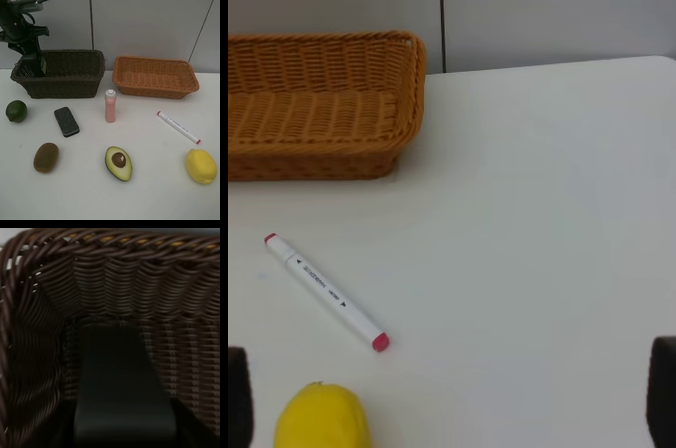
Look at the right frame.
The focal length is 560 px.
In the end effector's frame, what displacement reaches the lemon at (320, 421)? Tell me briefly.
You'd move 0.068 metres to the left, 0.159 metres down and 0.166 metres forward.

